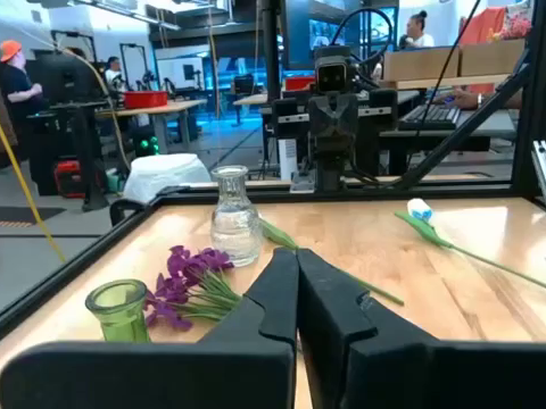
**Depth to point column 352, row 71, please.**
60.0 cm

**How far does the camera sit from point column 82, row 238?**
287.5 cm

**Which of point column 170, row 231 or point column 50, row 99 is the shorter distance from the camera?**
point column 170, row 231

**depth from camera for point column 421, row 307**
40.7 cm

